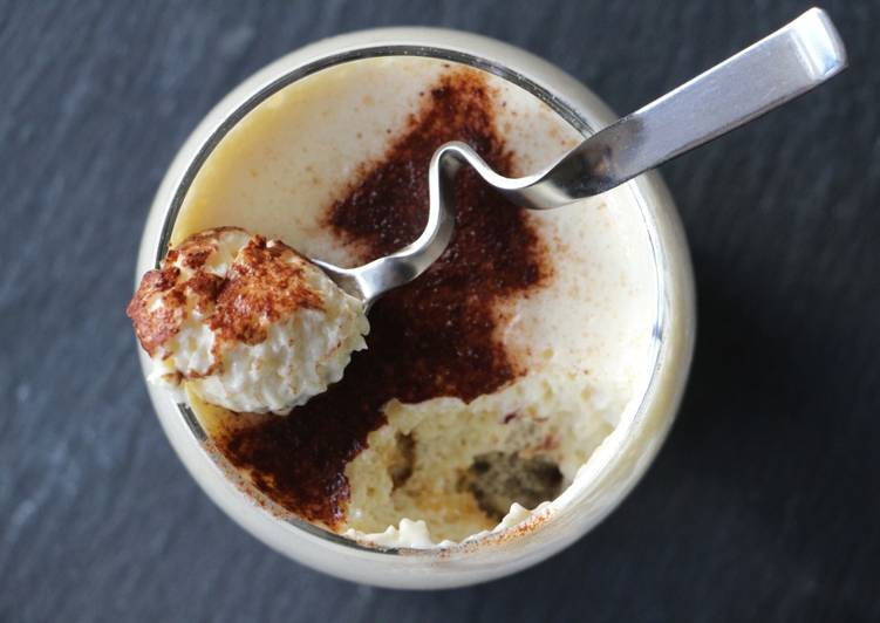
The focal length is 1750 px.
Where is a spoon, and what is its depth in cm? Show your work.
Location: (622, 144)
Endpoints: (332, 275), (838, 41)
Size in pixels = sqrt((838 - 332)^2 + (275 - 41)^2) = 557 px
Real size ≈ 7.1 cm
Distance = focal length * real size / size in pixels = 1750 * 7.1 / 557 = 22.3 cm
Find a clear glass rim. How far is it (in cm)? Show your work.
Location: (438, 55)
Endpoints: (329, 55), (547, 519)
Size in pixels = sqrt((547 - 329)^2 + (519 - 55)^2) = 513 px
Real size ≈ 7.2 cm
Distance = focal length * real size / size in pixels = 1750 * 7.2 / 513 = 24.6 cm
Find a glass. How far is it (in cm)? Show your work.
Location: (621, 440)
Endpoints: (377, 33), (495, 576)
Size in pixels = sqrt((495 - 377)^2 + (576 - 33)^2) = 556 px
Real size ≈ 7.9 cm
Distance = focal length * real size / size in pixels = 1750 * 7.9 / 556 = 24.9 cm
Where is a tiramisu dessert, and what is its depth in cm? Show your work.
Location: (429, 342)
Endpoints: (185, 202), (616, 422)
Size in pixels = sqrt((616 - 185)^2 + (422 - 202)^2) = 484 px
Real size ≈ 7.0 cm
Distance = focal length * real size / size in pixels = 1750 * 7.0 / 484 = 25.3 cm
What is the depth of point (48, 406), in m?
0.29
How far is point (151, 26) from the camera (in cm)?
29.3
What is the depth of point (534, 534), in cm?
24.3
